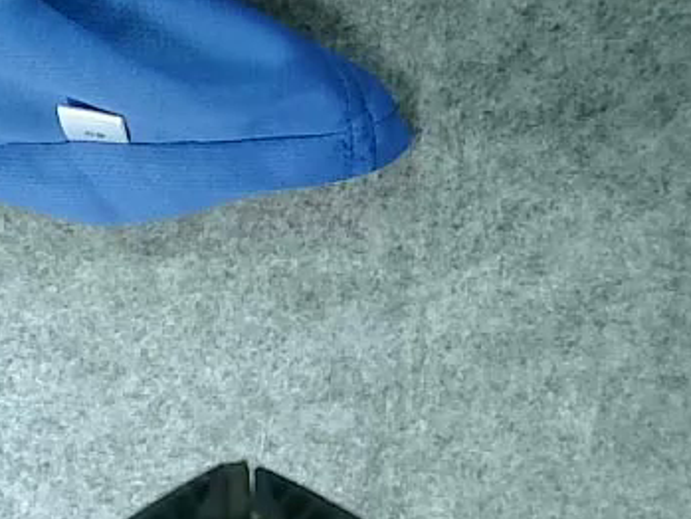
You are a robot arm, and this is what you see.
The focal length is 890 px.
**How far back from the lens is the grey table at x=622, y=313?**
22.6 centimetres.

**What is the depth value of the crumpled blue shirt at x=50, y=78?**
18.4 centimetres.

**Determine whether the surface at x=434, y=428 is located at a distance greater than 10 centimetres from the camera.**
Yes.

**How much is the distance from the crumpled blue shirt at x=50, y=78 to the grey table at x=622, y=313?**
14.5 centimetres.

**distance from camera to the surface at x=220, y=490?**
12.9 centimetres.

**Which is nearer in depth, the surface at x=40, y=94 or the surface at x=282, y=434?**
The surface at x=40, y=94.

